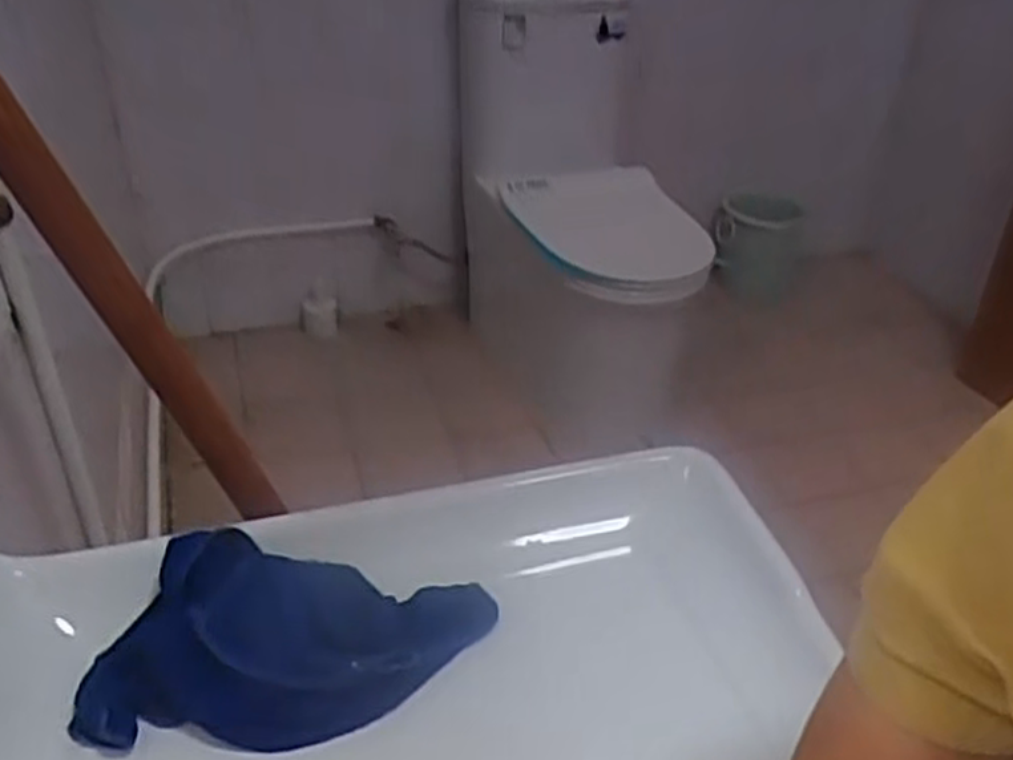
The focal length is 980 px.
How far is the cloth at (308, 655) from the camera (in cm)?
55.1
